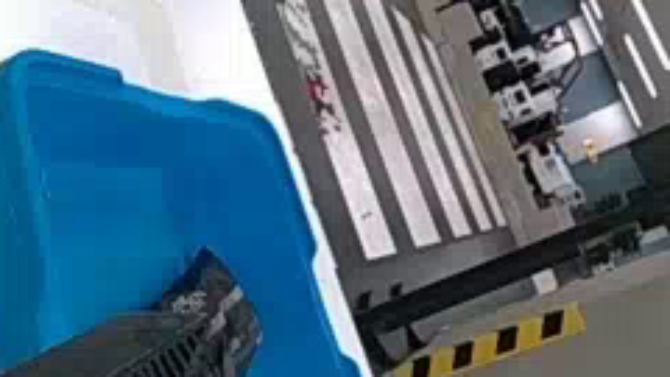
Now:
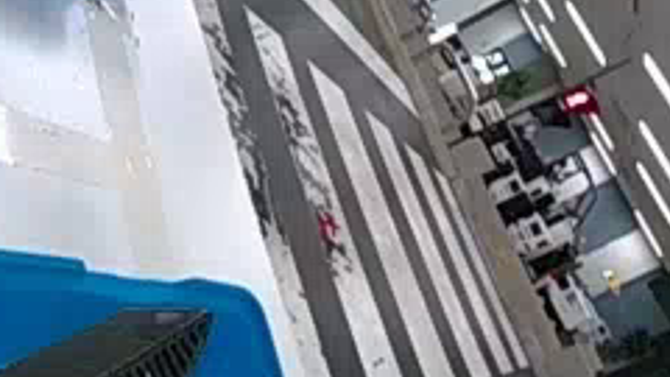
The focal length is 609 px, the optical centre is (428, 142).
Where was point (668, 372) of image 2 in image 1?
[637, 224]
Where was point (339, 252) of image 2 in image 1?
[328, 112]
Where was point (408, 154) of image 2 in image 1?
[396, 19]
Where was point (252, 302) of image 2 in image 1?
[270, 129]
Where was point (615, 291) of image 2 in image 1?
[593, 159]
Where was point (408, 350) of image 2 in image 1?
[394, 205]
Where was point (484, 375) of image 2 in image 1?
[465, 231]
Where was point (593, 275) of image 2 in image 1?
[572, 143]
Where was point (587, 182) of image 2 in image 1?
[573, 53]
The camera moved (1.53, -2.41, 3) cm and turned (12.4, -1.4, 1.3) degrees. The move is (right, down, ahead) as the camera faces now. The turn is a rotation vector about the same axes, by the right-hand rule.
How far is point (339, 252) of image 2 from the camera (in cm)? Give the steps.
In image 1: (328, 112)
Lens distortion: small
With the camera's turn undone = (328, 112) rotated by (-12.4, 1.4, -1.3) degrees = (343, 247)
Parallax in y = 247 − 252 = -5 px, too small to triangulate
Estimated depth ≈ 295.7 cm
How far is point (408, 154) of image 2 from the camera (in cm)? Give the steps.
In image 1: (396, 19)
Lens distortion: small
With the camera's turn undone = (396, 19) rotated by (-12.4, 1.4, -1.3) degrees = (410, 153)
Parallax in x = 410 − 408 = 2 px, too small to triangulate
Estimated depth ≈ 581.4 cm
